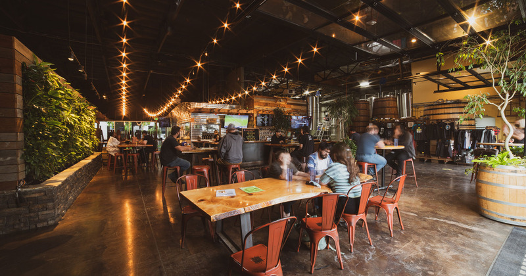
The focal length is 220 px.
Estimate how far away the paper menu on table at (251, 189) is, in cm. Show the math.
Edges: (239, 188), (263, 190)
Physical span ≈ 29.8 cm
Span in the image = √((263 − 239)² + (190 − 188)²) = 24 px
Distance = focal length × physical span ÷ span in the image = 220 × 29.8 ÷ 24 = 273.2 cm
